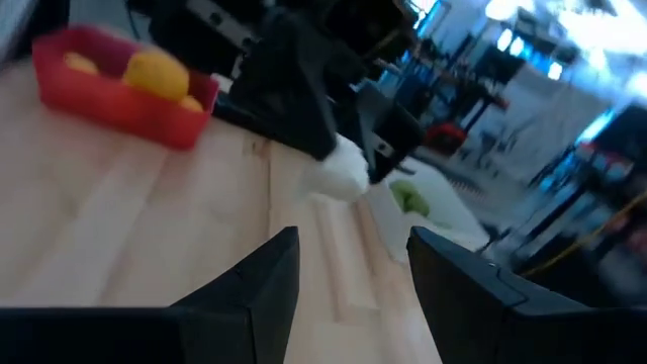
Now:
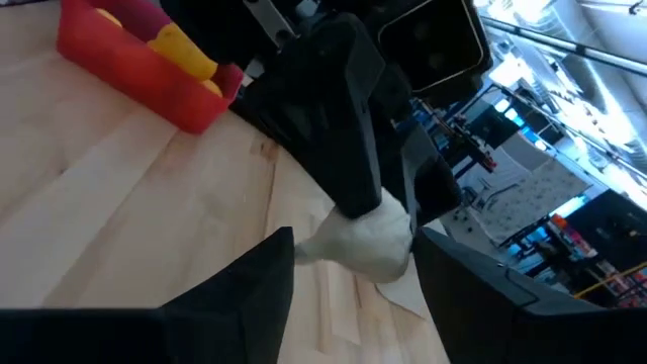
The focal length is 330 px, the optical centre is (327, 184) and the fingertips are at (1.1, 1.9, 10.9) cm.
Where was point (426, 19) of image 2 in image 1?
[354, 1]
